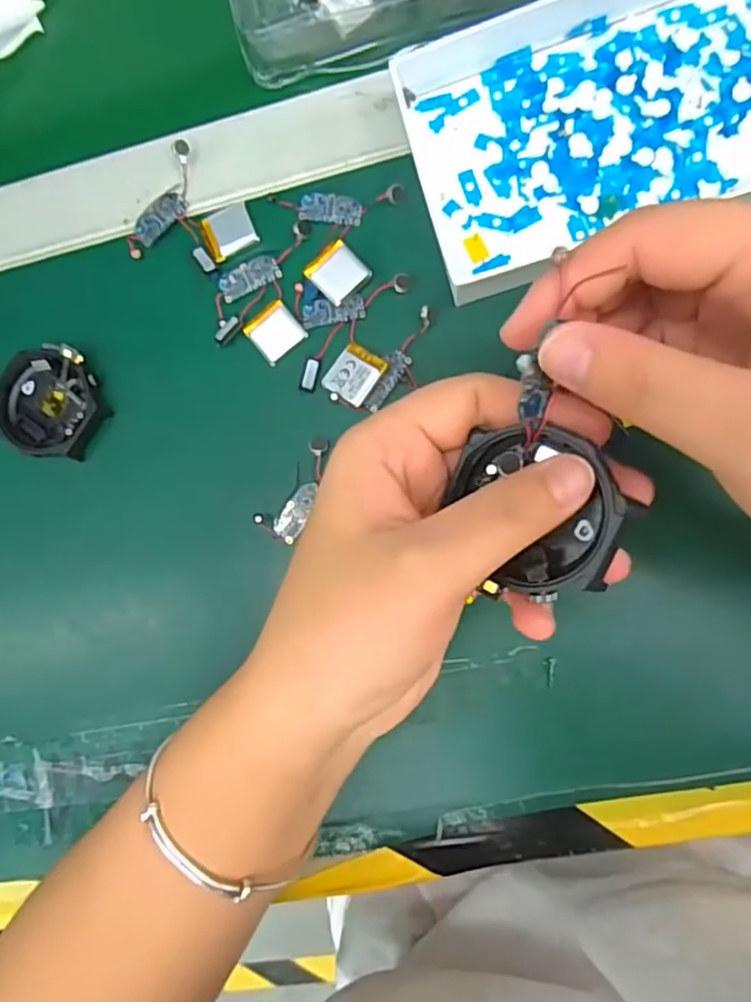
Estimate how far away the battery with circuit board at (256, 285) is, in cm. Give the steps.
Edge pixels: (294, 223), (289, 351)
True size: about 5.7 cm
Size in pixels = sqrt((294 - 289)^2 + (351 - 223)^2) = 128 px
Focal length: about 640 px
Distance from the camera = focal length * true size / size in pixels = 640 * 5.7 / 128 = 28.5 cm
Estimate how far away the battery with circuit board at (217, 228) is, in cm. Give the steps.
Edge pixels: (189, 143), (133, 259)
True size: about 5.8 cm
Size in pixels = sqrt((189 - 133)^2 + (259 - 143)^2) = 129 px
Distance from the camera = focal length * true size / size in pixels = 640 * 5.8 / 129 = 28.8 cm
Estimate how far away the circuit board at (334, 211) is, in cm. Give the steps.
Edge pixels: (298, 205), (363, 213)
True size: about 2.9 cm
Size in pixels = sqrt((363 - 298)^2 + (213 - 205)^2) = 65 px
Distance from the camera = focal length * true size / size in pixels = 640 * 2.9 / 65 = 28.6 cm
